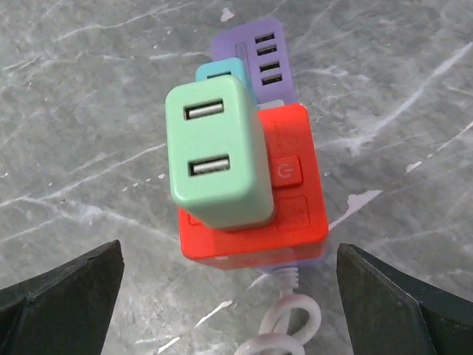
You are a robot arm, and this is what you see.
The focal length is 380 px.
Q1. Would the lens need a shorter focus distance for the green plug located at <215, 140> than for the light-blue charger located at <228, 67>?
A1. yes

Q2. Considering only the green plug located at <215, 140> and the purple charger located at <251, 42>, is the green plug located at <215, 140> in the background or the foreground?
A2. the foreground

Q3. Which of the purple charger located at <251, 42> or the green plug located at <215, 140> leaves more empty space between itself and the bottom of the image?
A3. the purple charger

